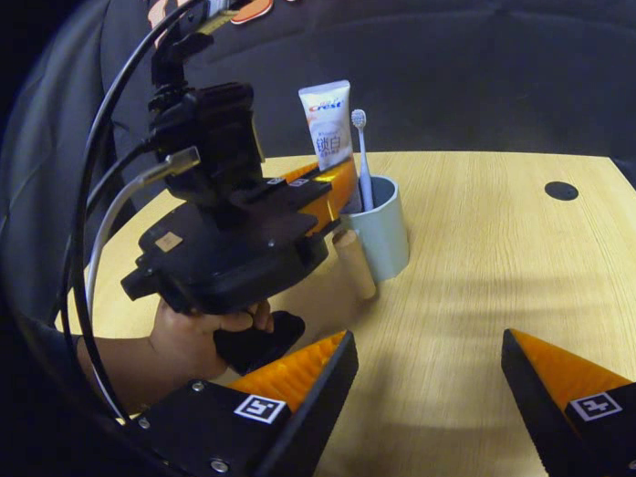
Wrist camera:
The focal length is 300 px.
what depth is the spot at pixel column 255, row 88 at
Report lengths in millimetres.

564 mm, roughly.

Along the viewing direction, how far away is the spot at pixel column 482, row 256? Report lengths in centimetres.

28.9 cm or so.

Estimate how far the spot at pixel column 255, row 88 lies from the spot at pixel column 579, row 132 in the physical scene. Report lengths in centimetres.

Straight line: 66.4 cm.

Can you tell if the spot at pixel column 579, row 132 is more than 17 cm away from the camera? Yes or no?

yes

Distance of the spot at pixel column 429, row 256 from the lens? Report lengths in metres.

0.319 m from the camera.

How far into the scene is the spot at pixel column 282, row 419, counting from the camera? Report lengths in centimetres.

7.9 cm or so.

